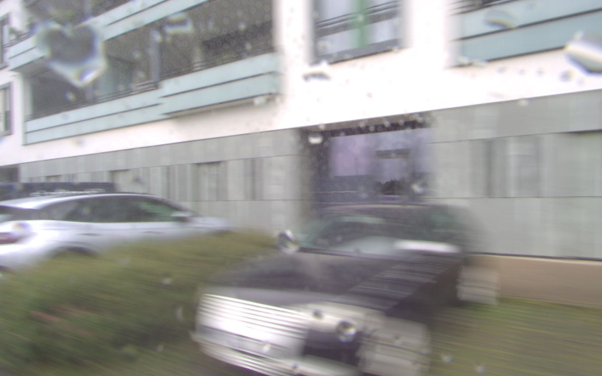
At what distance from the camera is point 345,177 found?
465 inches

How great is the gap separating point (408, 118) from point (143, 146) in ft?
34.2

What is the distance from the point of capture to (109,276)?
3.94 metres

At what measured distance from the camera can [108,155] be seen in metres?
17.2

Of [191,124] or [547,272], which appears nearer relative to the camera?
[547,272]

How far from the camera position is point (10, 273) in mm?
4419

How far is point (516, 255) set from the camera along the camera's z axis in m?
8.18

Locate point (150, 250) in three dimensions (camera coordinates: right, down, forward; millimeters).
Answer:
(-1941, 779, 5322)

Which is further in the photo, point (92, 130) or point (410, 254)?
point (92, 130)

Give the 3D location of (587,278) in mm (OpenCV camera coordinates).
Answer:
(4713, 1429, 6270)

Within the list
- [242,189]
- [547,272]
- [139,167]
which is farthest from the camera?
[139,167]

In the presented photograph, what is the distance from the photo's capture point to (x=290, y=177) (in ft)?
38.4

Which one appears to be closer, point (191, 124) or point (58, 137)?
point (191, 124)

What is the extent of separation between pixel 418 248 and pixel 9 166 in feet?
89.1

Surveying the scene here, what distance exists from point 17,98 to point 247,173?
55.6ft

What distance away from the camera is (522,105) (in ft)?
27.0

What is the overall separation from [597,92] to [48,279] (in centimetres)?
919

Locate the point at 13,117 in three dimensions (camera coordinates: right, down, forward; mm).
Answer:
(-15222, -3578, 22460)

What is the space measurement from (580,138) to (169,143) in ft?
41.3

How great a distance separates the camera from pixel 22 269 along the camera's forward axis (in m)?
4.63

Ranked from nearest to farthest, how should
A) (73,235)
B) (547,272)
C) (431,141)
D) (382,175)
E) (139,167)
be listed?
(73,235) < (547,272) < (431,141) < (382,175) < (139,167)

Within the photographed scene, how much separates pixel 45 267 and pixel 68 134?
1703 centimetres

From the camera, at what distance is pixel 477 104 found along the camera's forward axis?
8.70 m
